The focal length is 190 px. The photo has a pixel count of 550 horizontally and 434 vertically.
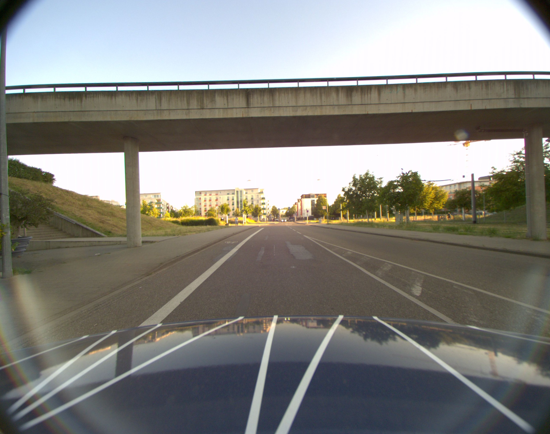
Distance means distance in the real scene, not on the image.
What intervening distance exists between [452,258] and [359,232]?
10885mm

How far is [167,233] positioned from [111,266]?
11.6m

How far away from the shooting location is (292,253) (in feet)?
28.9

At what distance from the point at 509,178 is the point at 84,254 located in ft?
127

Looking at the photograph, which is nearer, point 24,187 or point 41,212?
point 41,212

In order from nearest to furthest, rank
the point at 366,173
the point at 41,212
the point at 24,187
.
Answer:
the point at 41,212 < the point at 24,187 < the point at 366,173

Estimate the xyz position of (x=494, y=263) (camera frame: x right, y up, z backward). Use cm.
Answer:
(732, -150, -648)

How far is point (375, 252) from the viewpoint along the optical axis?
28.8 ft

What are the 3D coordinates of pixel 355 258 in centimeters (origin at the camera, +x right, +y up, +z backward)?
(301, -151, -736)

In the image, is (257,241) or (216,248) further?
(257,241)

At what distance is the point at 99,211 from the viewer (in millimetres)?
19768

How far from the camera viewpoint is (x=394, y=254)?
8.07 metres

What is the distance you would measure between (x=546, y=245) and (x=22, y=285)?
61.6ft

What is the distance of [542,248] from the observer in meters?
8.13

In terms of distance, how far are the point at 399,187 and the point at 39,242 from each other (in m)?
28.6

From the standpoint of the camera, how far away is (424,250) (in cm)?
900

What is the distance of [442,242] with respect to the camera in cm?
1082

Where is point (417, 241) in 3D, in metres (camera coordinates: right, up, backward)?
(8.72, -1.37, -11.91)

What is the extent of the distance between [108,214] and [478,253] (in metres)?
29.2

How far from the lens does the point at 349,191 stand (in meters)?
28.1

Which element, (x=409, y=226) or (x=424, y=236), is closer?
(x=424, y=236)

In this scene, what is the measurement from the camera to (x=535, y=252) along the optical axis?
7739mm

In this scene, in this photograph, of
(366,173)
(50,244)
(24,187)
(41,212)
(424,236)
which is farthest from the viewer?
(366,173)
